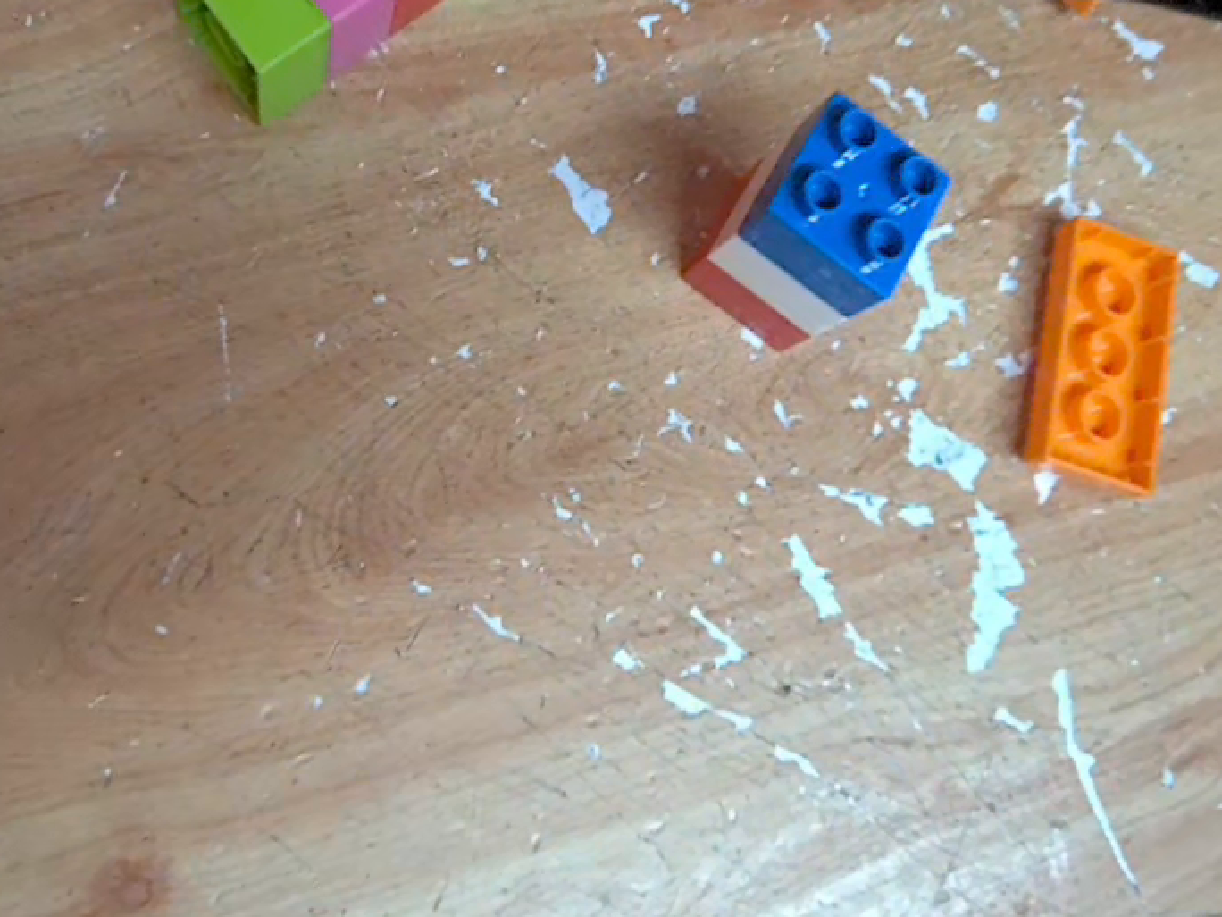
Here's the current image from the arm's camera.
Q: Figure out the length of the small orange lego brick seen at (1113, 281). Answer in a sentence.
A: The actual length of the small orange lego brick seen at (1113, 281) is close to 2.5 inches.
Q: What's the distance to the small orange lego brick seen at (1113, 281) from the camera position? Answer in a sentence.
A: Along the camera's viewing axis, the small orange lego brick seen at (1113, 281) is 12.7 inches out.
